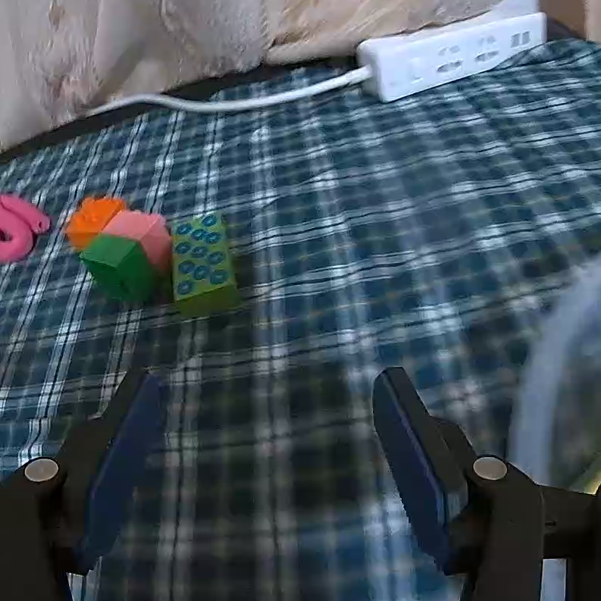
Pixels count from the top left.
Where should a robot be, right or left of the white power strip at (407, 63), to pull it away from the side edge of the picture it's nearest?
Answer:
left
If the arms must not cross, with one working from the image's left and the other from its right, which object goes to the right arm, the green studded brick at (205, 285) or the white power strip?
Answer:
the white power strip
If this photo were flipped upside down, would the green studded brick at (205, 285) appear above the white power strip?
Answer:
yes
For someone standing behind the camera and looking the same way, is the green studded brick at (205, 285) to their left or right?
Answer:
left
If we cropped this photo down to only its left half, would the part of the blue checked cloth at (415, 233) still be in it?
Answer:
no
